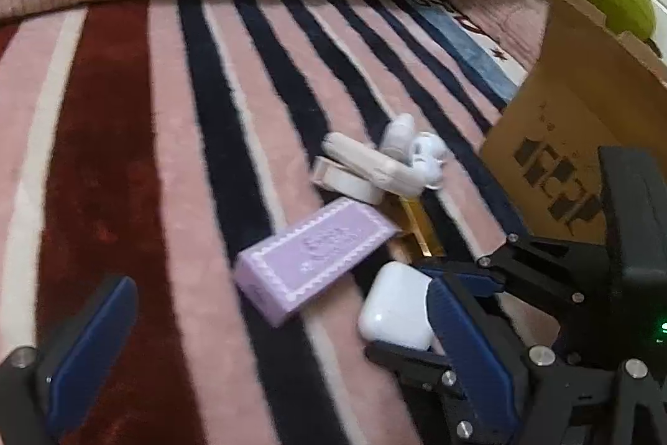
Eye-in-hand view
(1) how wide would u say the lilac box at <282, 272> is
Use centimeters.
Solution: Approximately 3.6 centimeters
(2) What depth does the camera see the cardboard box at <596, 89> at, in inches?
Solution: Approximately 7.5 inches
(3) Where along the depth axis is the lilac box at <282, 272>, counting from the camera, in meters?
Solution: Approximately 0.181 meters
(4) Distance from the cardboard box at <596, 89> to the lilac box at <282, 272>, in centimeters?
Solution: Approximately 24.0 centimeters
